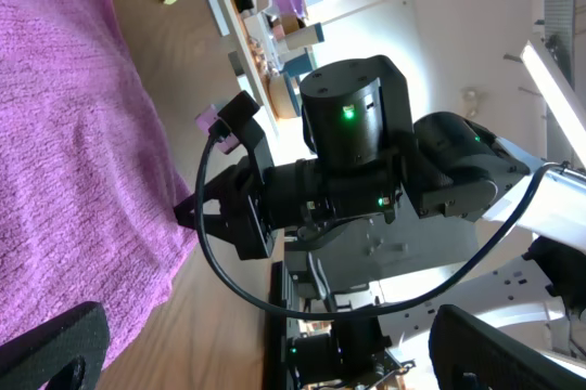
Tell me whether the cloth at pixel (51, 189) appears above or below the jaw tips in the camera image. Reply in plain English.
The cloth at pixel (51, 189) appears above the jaw tips in the camera image.
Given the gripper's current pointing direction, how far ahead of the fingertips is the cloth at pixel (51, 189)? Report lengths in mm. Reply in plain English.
Looking down the gripper's axis, the fingertips are behind the cloth by 118 millimetres.
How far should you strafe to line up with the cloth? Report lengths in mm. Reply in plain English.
The side offset from the fingertips to the cloth works out to 127 millimetres left.
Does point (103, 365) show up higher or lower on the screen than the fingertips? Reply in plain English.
In the picture, point (103, 365) appears lower than the fingertips.
